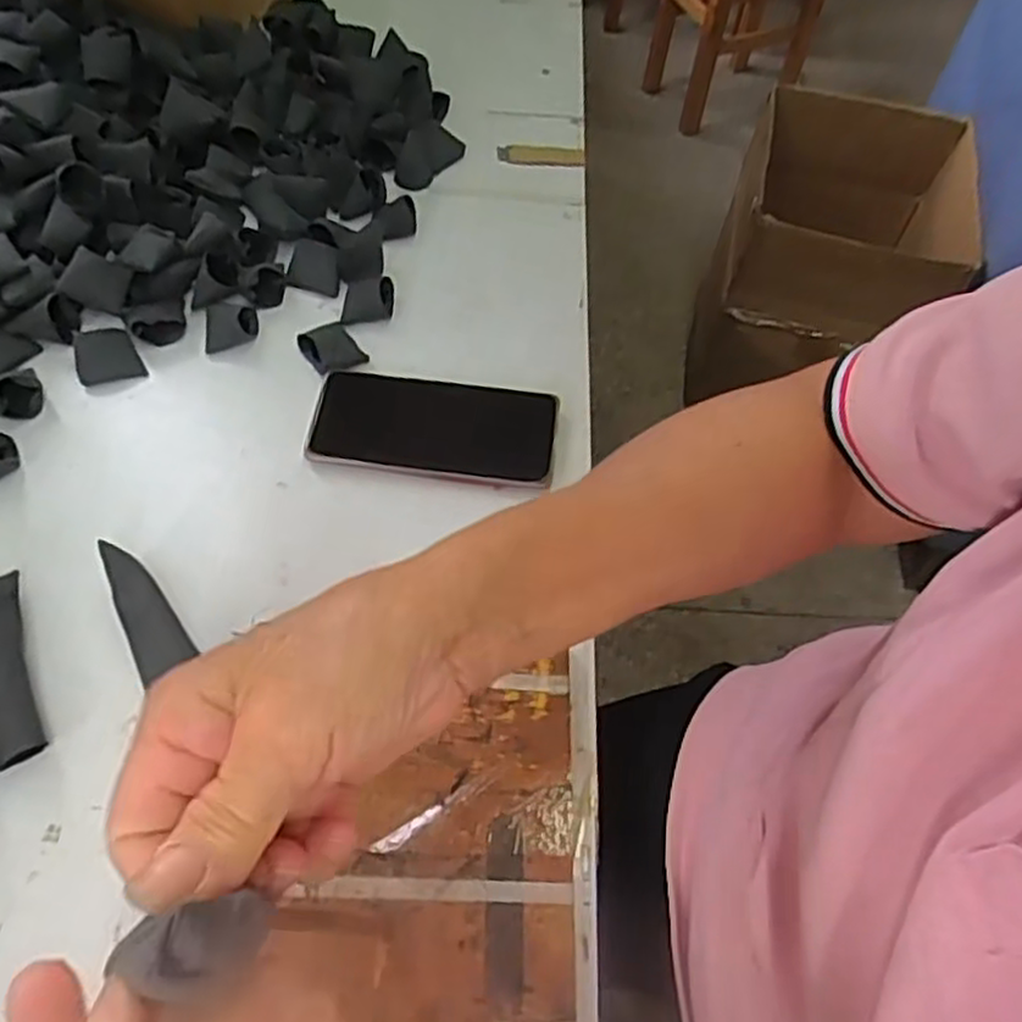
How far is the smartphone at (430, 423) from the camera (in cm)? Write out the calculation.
Edges: (313, 414), (554, 443)
Real size parallel to the image plane ≈ 16.3 cm
Size in pixels = √((554 - 313)² + (443 - 414)²) = 243 px
Focal length ≈ 800 px
Depth = focal length · real size / size in pixels = 800 · 16.3 / 243 = 53.7 cm
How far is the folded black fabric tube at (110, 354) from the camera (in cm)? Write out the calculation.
Edges: (75, 370), (140, 357)
Real size parallel to the image plane ≈ 4.5 cm
Size in pixels = √((140 - 75)² + (370 - 357)²) = 66 px
Depth = focal length · real size / size in pixels = 800 · 4.5 / 66 = 54.5 cm
